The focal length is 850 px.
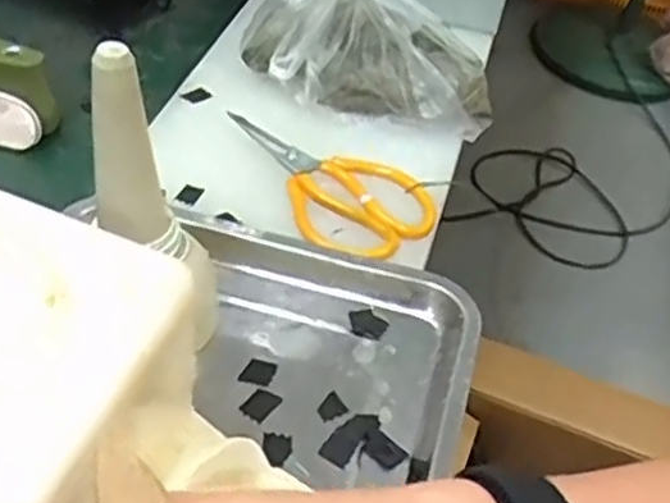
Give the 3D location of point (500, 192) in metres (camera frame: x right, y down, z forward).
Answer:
(0.370, -0.132, 1.875)

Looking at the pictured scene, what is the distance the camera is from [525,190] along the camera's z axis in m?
1.949

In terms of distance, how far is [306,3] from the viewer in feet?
2.239

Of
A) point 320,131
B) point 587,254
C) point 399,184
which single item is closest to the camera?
point 399,184

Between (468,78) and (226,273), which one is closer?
(226,273)

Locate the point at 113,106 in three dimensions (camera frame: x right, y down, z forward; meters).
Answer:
(-0.112, -0.073, 0.433)

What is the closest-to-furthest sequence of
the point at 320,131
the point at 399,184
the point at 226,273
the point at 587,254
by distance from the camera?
the point at 226,273 → the point at 399,184 → the point at 320,131 → the point at 587,254

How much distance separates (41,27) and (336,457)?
565mm

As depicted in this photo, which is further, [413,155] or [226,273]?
[413,155]

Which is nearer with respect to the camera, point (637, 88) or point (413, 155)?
point (413, 155)

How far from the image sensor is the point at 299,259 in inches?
22.72

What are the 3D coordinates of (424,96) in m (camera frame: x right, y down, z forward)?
(0.075, -0.129, 0.699)

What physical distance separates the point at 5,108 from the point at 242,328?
1.019ft

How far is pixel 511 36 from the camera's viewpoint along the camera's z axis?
2.399 metres

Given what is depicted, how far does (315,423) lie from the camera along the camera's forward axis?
0.499 m

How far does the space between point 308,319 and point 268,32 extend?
280 millimetres

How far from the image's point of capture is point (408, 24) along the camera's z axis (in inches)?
27.40

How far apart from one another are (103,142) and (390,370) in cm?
22.1

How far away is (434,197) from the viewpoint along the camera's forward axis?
2.112 ft

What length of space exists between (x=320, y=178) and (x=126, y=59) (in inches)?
9.63

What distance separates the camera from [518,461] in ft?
3.664

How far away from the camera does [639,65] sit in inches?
98.62

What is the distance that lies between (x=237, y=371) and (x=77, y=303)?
0.205 meters
